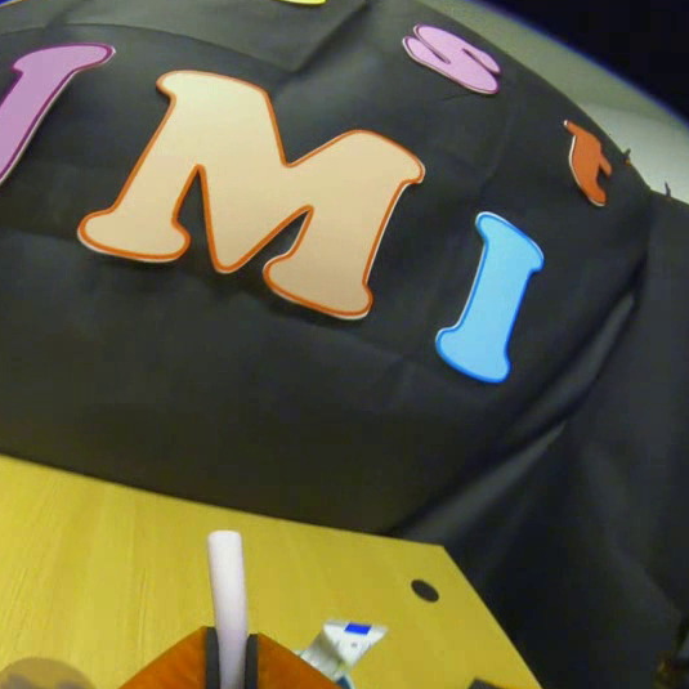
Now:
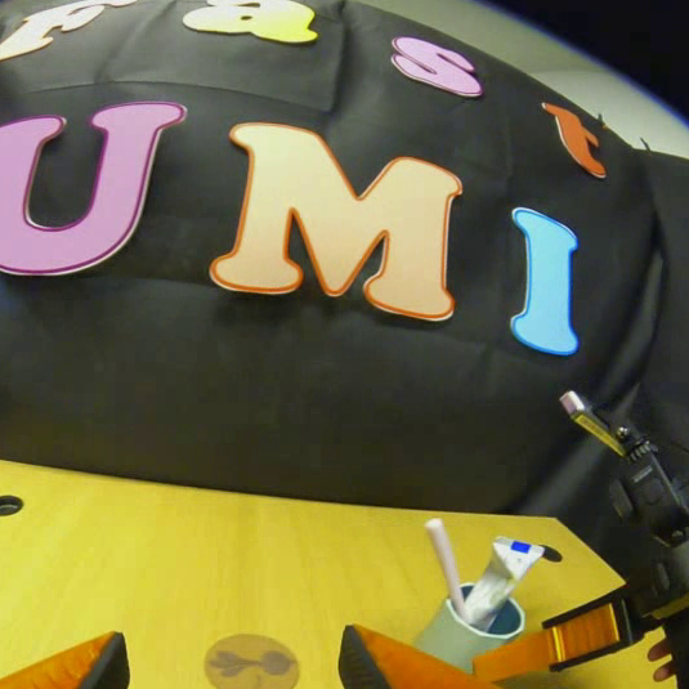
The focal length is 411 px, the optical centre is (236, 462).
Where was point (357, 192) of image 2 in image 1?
[288, 158]
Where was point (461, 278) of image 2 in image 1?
[390, 277]
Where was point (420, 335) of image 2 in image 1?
[324, 332]
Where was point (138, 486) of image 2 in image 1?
out of view
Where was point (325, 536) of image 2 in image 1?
[167, 543]
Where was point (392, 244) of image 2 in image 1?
[313, 223]
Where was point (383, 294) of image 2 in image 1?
[286, 278]
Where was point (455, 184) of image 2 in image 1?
[416, 171]
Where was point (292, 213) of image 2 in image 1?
[198, 171]
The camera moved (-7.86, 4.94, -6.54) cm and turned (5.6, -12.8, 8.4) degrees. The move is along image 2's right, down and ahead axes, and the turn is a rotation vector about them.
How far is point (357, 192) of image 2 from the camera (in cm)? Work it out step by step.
In image 1: (288, 158)
Lens distortion: too large to triangulate
Depth by eye ≈ 41.6 cm
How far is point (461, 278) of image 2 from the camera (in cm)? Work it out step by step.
In image 1: (390, 277)
Lens distortion: too large to triangulate
Depth by eye ≈ 47.1 cm
